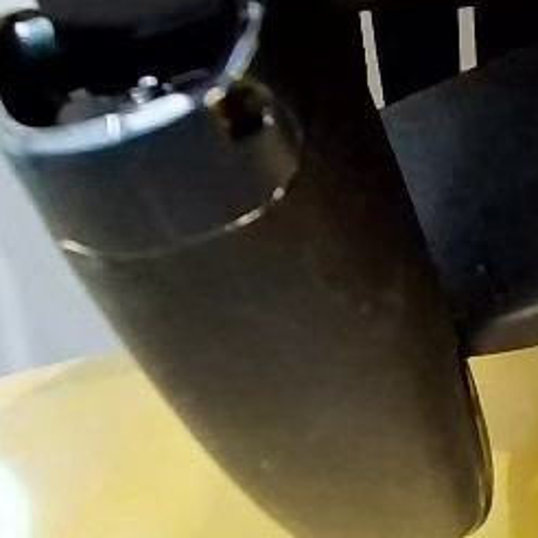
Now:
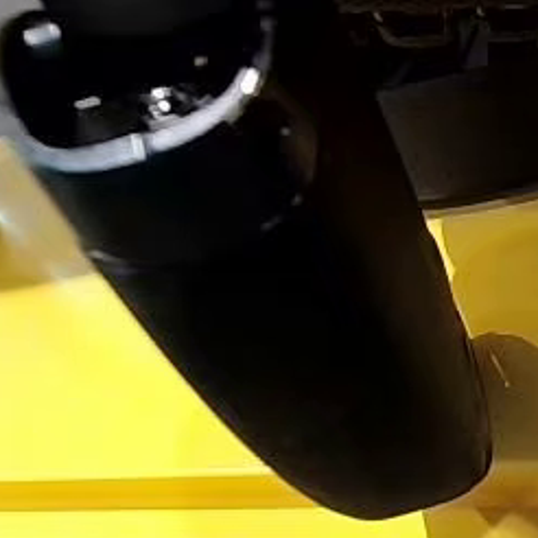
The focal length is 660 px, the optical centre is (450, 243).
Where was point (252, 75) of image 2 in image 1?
moved
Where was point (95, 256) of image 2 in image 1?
on the gripper
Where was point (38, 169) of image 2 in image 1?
on the gripper
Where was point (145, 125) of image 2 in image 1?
on the gripper
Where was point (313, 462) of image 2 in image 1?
on the gripper
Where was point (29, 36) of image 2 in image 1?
on the gripper
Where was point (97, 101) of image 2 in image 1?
on the gripper
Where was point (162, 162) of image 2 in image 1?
on the gripper
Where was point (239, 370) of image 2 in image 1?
on the gripper
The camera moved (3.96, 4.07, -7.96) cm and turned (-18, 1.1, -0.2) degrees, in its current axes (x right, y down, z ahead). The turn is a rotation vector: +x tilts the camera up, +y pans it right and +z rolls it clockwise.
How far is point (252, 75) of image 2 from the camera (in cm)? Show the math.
Match in image 1: it moved, so can't triangulate
Depth ~ 5.6 cm
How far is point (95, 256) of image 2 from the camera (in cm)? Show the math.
Match in image 1: it moves with the camera, so can't triangulate
Depth ~ 6.3 cm
